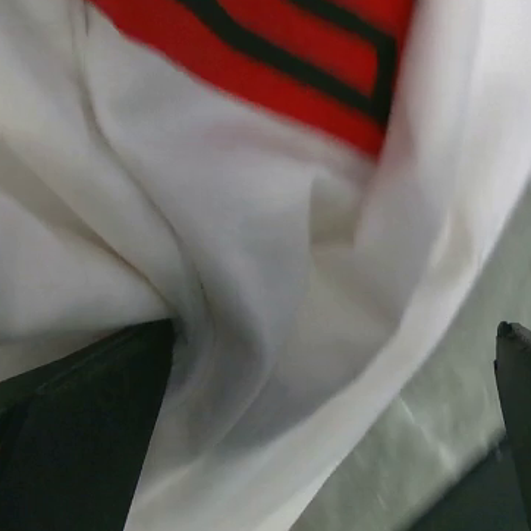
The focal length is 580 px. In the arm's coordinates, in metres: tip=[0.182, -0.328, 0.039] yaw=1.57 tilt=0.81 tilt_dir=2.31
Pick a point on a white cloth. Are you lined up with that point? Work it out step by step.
White cloth: at (78, 187)
Spot straight below the gripper: (281, 300)
Offset right in the image ≈ -0.047 m
Offset up in the image ≈ 0.038 m
Image right, in the arm's axes = (cos(yaw), sin(yaw)) = (cos(1.57), sin(1.57)) = (0.001, 1.000)
Image up, in the arm's axes = (-sin(yaw), cos(yaw)) = (-1.000, 0.001)
Move = offset right × image right + offset up × image up = -0.047 × (0.001, 1.000) + 0.038 × (-1.000, 0.001) = (-0.038, -0.047) m
New position = tip + move = (0.182, -0.328) + (-0.038, -0.047) = (0.144, -0.375) m
Length of the move = √((-0.038)² + (-0.047)²) = 0.060 m
Lined up (within 0.02 m)? 0.060 ≥ 0.02, so no
